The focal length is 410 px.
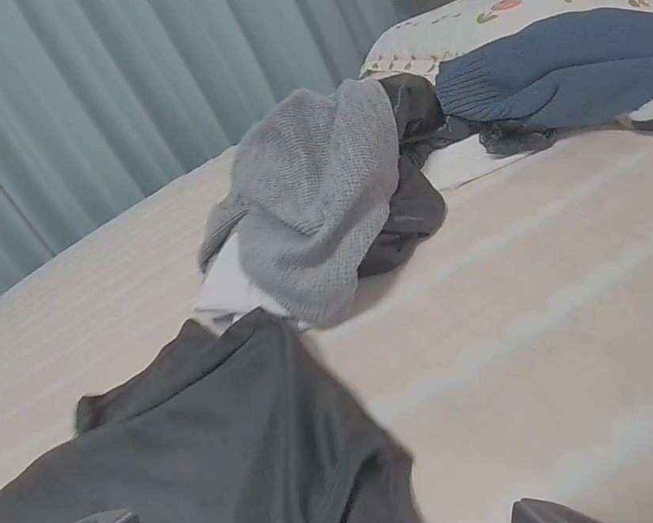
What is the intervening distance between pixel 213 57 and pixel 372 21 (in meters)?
0.596

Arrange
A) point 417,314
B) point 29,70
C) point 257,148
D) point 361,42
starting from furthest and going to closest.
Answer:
point 361,42
point 29,70
point 257,148
point 417,314

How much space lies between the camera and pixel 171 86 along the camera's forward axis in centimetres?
126.5

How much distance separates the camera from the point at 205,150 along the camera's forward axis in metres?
1.372

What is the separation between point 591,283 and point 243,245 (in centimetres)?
21.1

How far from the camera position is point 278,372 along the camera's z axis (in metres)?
0.215

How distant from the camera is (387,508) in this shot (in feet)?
0.467

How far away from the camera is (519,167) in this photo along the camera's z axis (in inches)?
13.32

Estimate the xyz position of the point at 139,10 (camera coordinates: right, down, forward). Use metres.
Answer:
(-0.588, -0.820, 1.144)

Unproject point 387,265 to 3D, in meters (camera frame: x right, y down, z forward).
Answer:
(0.042, 0.002, 0.284)

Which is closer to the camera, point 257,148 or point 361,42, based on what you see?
point 257,148

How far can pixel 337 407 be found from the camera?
186 mm

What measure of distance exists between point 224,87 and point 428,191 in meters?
1.196

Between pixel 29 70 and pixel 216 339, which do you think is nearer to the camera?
pixel 216 339

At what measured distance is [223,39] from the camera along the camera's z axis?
1.250 metres

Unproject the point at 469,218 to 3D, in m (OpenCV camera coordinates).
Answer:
(0.109, -0.034, 0.303)

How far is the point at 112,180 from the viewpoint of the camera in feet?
4.348

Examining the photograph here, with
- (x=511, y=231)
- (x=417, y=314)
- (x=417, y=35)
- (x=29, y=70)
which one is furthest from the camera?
(x=29, y=70)

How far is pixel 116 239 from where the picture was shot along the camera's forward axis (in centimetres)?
82.6

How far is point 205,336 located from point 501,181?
0.885 ft

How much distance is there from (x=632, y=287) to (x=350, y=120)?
0.696ft

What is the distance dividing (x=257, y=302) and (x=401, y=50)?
856 millimetres

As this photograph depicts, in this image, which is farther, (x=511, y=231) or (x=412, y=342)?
(x=511, y=231)
